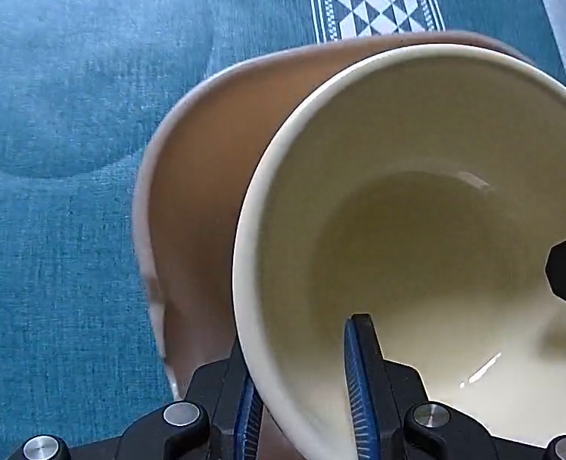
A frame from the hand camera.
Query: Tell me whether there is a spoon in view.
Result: no, no spoon in view
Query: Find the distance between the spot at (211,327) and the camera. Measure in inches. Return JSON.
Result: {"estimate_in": 4.6}
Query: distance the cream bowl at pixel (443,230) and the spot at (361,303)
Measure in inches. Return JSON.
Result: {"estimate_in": 1.4}
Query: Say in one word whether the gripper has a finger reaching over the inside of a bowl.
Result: yes
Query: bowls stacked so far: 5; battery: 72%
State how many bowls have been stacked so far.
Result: 5 bowls
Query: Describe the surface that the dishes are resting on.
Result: blue fabric with a patterned strip
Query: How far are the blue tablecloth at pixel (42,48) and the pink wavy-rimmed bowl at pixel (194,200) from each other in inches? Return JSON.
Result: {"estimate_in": 5.1}
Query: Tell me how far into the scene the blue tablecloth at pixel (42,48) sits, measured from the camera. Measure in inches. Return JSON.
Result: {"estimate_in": 7.0}
